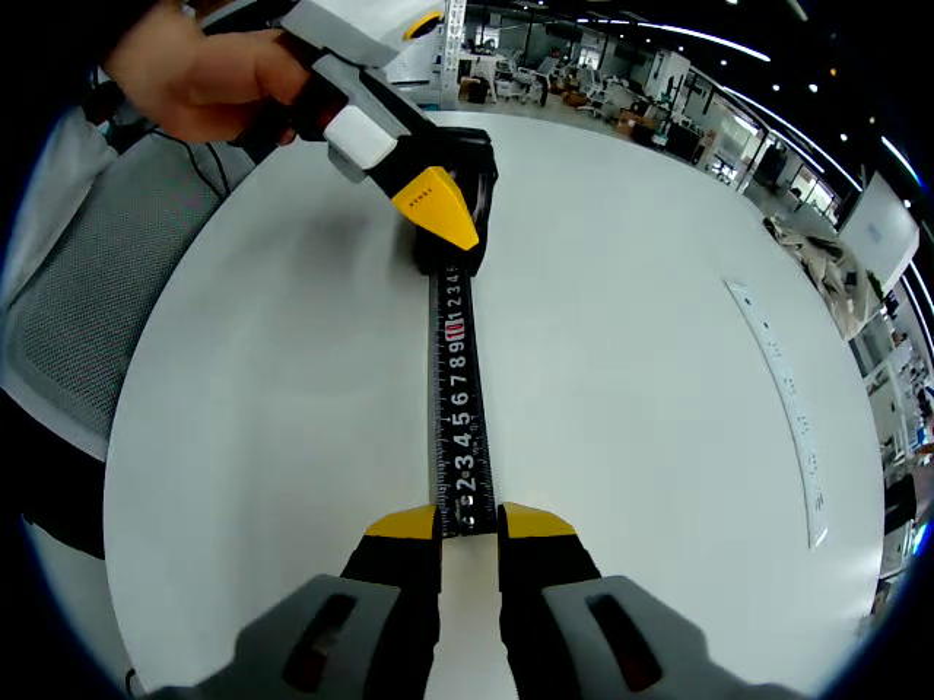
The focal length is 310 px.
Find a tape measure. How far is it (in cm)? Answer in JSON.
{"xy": [461, 448], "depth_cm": 12.5}
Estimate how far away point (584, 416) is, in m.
0.154
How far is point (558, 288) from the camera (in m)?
0.201
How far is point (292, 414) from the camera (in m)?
0.139
